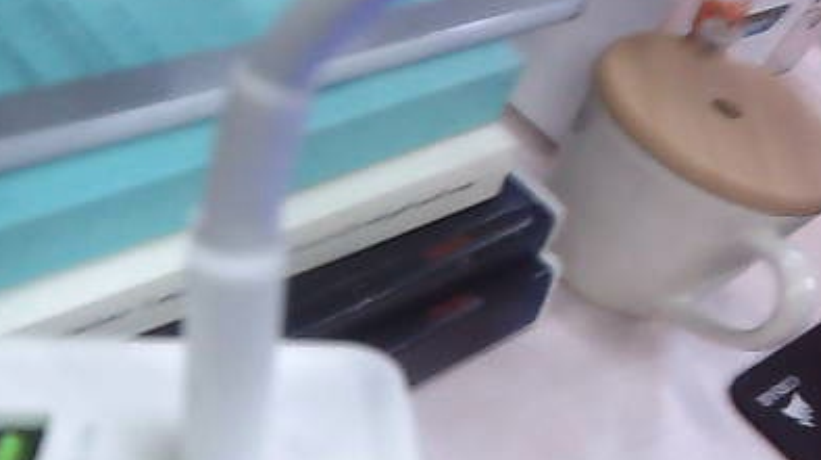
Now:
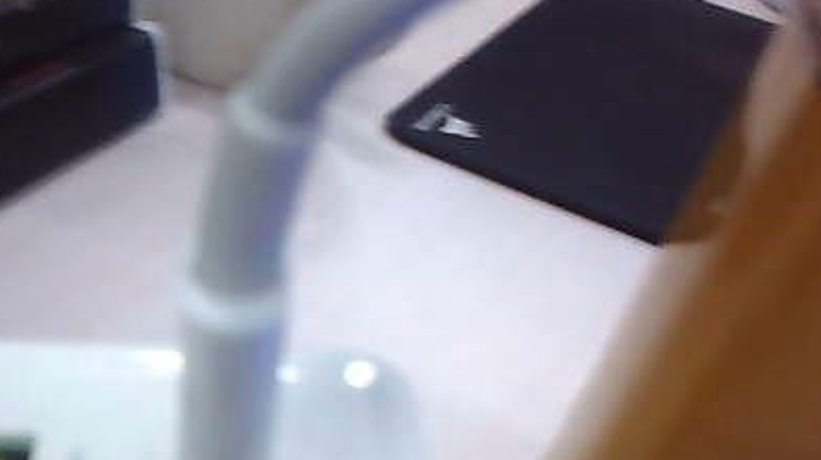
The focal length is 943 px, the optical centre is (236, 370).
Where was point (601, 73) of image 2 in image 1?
out of view
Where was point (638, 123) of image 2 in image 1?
out of view
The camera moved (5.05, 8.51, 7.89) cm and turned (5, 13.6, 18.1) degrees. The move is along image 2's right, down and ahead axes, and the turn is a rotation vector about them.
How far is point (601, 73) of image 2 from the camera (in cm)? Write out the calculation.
In image 1: out of view, so can't triangulate
Estimated depth ≈ 40.4 cm
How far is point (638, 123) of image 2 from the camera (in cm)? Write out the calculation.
In image 1: out of view, so can't triangulate
Estimated depth ≈ 37.2 cm
